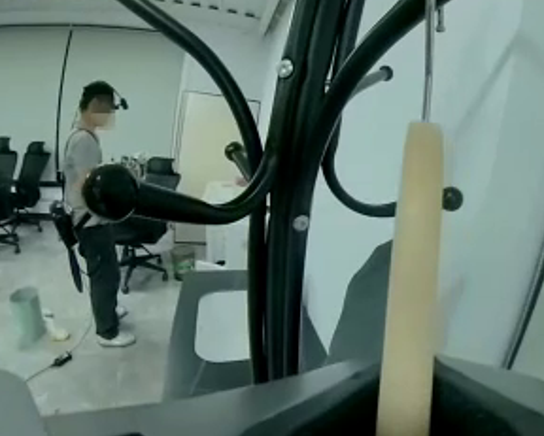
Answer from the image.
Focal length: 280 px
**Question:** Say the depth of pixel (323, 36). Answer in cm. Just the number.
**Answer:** 17.6

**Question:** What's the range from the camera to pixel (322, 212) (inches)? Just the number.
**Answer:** 37.7

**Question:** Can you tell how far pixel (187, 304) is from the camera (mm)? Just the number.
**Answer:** 1159

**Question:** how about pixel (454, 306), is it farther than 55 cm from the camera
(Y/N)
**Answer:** N

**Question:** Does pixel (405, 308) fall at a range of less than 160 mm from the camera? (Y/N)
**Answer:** Y

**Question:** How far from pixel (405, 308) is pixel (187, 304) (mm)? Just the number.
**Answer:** 1184

